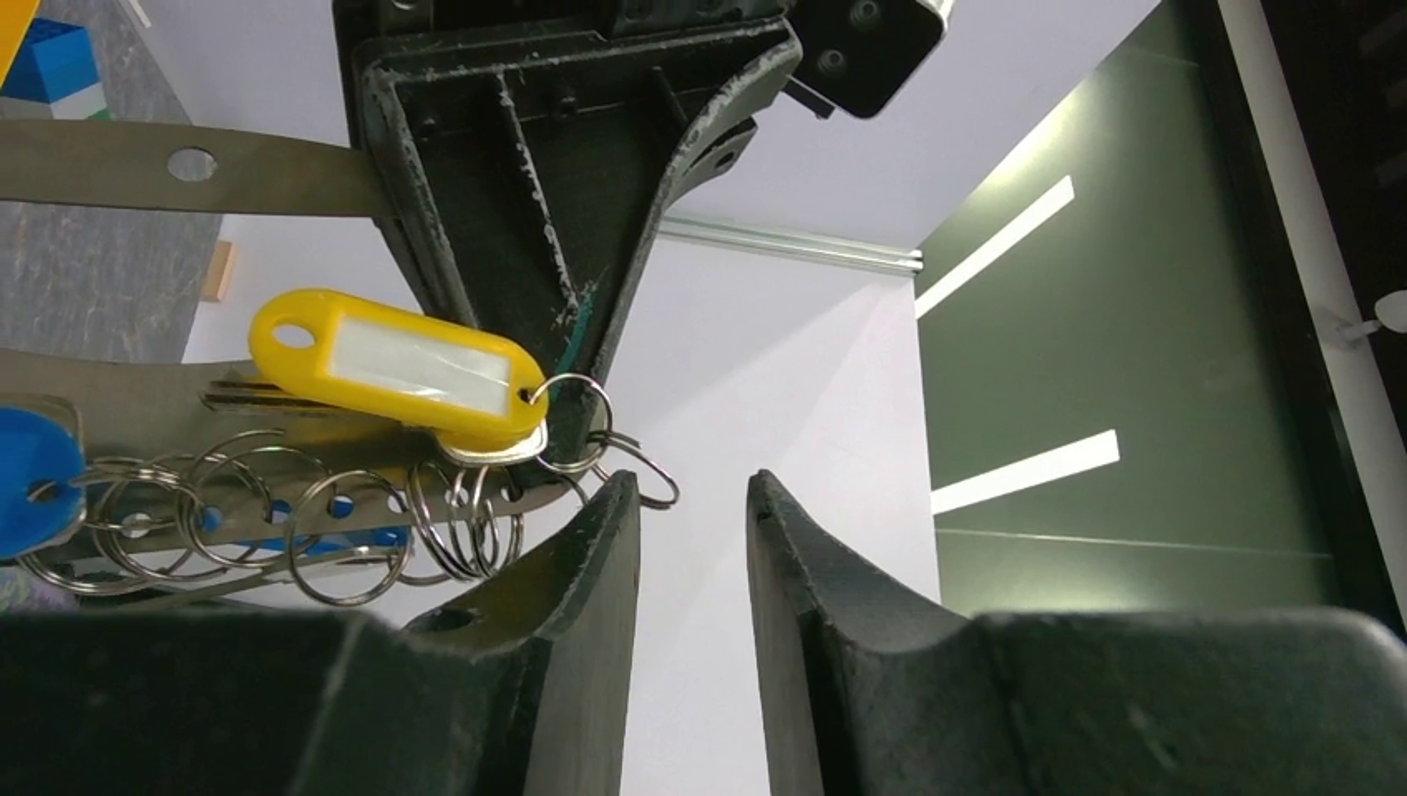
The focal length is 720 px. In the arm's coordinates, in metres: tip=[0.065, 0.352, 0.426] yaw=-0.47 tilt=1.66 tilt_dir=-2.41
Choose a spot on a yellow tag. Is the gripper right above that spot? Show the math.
Yellow tag: pixel (422, 372)
Going straight down, the gripper lands at: (523, 472)
Offset right in the picture: about 0.025 m (as if seen from straight overhead; perspective puts the point's pixel left of the landing spot)
Offset up in the picture: about -0.011 m (as if seen from straight overhead; perspective puts the point's pixel above the landing spot)
Picture right, in the arm's axes = (cos(yaw), sin(yaw)) = (cos(-0.47), sin(-0.47)) = (0.892, -0.453)
Picture up, in the arm's axes = (-sin(yaw), cos(yaw)) = (0.453, 0.892)
Move = offset right * picture right + offset up * picture up = 0.025 * (0.892, -0.453) + (-0.011) * (0.453, 0.892) = (0.017, -0.021) m
New position = tip + move = (0.065, 0.352) + (0.017, -0.021) = (0.082, 0.331) m
Distance to move = sqrt(0.017^2 + (-0.021)^2) = 0.027 m
Lined up (within 0.02 m)? 0.027 >= 0.02, so no
